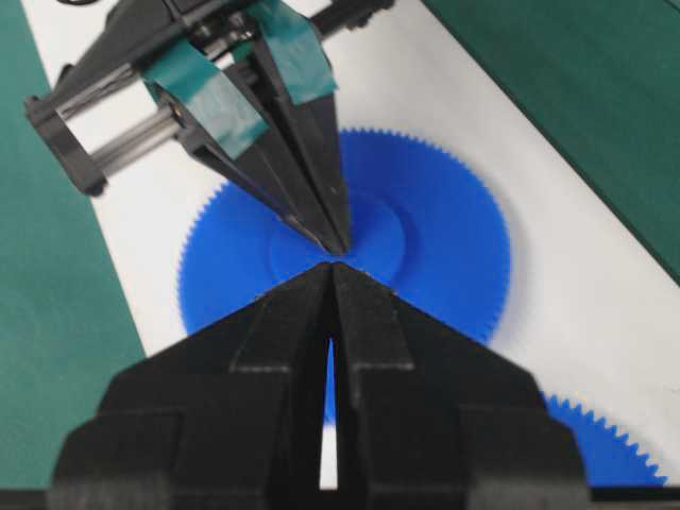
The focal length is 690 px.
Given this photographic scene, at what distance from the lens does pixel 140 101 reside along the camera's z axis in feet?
1.329

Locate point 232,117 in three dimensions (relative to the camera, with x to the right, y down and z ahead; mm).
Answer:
(-33, -47, 218)

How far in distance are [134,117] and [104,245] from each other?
0.282ft

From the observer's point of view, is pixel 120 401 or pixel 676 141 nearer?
pixel 120 401

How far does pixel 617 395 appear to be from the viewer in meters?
0.277

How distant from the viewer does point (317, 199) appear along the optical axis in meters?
0.248

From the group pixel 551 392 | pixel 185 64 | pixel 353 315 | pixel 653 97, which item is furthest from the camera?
pixel 653 97

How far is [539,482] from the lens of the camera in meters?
0.067

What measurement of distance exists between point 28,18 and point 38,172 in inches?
5.40

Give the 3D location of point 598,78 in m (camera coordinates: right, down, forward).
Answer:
(0.138, -0.098, 0.361)

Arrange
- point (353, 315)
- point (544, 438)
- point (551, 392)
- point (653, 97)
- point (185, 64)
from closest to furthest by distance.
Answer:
point (544, 438), point (353, 315), point (185, 64), point (551, 392), point (653, 97)

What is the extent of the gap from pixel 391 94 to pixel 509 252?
12.2 centimetres

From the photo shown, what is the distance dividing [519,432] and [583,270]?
0.249 m

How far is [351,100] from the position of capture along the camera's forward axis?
1.238 feet

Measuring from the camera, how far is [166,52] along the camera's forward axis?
8.38 inches

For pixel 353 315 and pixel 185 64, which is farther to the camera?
pixel 185 64

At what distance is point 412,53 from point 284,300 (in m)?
0.299

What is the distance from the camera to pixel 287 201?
24.0 cm

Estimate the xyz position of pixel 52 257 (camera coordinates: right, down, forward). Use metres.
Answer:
(-0.148, -0.004, 0.360)

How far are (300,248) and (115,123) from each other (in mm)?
155

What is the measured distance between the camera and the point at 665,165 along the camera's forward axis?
1.081 feet

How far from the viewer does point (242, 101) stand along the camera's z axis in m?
0.218

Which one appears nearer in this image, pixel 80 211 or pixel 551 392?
pixel 551 392
